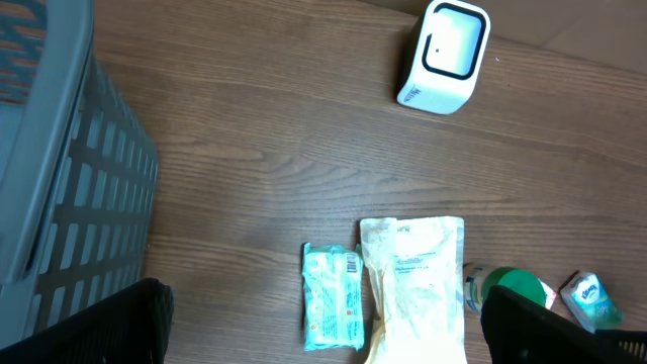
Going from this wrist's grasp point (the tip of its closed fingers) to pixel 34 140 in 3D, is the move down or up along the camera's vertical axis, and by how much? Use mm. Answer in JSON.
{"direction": "up", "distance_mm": 51}

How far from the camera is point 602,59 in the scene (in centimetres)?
53.6

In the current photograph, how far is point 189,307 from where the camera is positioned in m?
0.388

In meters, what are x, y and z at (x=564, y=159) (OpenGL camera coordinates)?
(0.375, 0.037, -0.510)

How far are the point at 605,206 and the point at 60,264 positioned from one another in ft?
2.205

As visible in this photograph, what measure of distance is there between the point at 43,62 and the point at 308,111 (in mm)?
330

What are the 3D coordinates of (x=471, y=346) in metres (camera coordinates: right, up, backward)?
(0.198, -0.221, -0.441)

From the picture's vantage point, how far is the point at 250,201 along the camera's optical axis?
41.8 cm

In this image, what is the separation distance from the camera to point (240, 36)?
44.8cm

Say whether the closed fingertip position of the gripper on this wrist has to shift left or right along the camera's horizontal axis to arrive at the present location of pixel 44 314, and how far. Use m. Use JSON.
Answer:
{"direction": "left", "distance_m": 0.141}

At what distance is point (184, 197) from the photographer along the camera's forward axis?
1.328ft

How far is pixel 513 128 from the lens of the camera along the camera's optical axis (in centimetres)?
50.1

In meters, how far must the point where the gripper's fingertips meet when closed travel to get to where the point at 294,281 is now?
0.333

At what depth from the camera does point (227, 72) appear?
1.436 ft

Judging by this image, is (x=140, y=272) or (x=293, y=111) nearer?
(x=140, y=272)

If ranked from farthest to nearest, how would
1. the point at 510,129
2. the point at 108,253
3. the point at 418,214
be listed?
the point at 510,129 → the point at 418,214 → the point at 108,253

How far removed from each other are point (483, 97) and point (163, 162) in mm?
466

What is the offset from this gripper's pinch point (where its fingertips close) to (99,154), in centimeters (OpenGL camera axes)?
(-14.6, 5.2, -11.7)

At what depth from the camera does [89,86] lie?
18.8 cm

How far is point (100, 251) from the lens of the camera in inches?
9.13

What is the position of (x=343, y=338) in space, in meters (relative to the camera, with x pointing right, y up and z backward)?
(0.021, -0.182, -0.384)

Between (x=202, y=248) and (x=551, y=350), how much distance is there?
0.389 metres

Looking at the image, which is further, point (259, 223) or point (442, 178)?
point (442, 178)

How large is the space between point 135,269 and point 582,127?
66.2cm

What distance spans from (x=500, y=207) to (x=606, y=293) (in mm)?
184

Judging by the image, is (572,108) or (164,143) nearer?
(164,143)

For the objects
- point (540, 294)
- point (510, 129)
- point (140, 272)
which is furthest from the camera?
point (510, 129)
